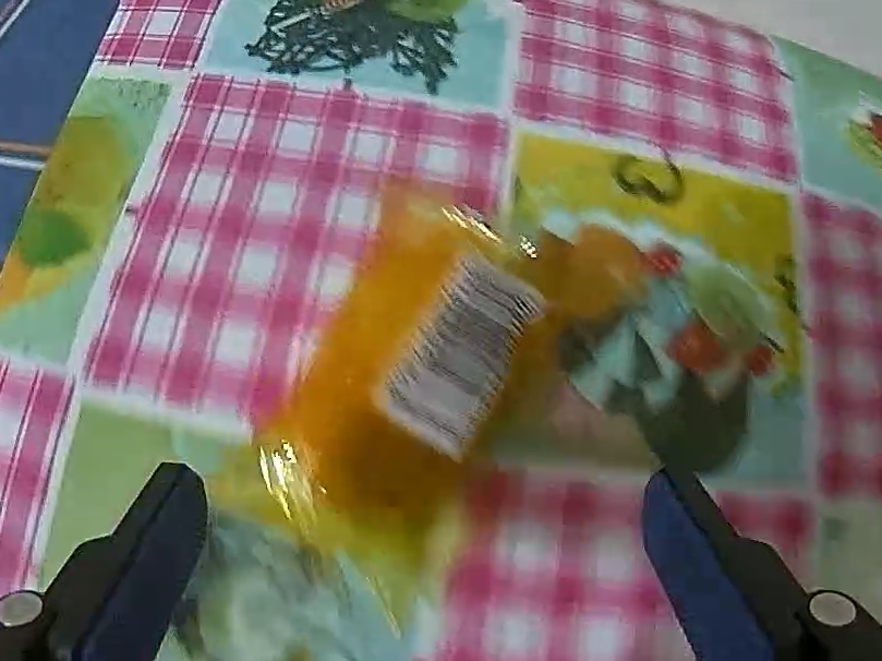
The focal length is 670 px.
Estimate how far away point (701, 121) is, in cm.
24.3
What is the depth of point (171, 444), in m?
0.184
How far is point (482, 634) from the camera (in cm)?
16.9
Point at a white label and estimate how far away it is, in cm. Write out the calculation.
Pixel: (444, 386)
Edge pixels: (413, 435), (510, 276)
Apparent span = √((510 − 413)² + (435 − 276)²) = 186 px
Real span ≈ 4.6 cm
Depth = focal length × real span ÷ apparent span = 670 × 4.6 ÷ 186 = 16.6 cm
